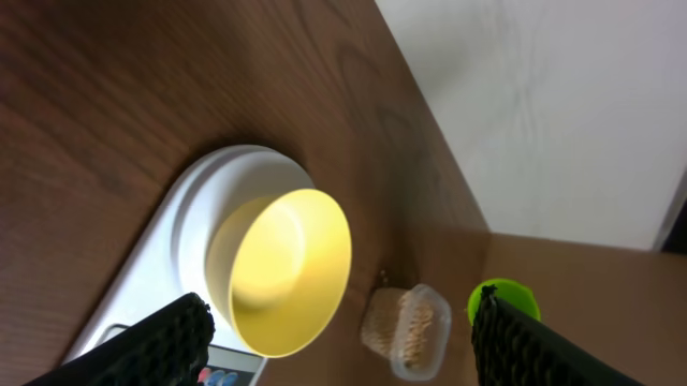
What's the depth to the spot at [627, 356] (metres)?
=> 0.700m.
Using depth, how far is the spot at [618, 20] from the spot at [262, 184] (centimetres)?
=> 40.2cm.
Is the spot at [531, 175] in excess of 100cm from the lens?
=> Nope.
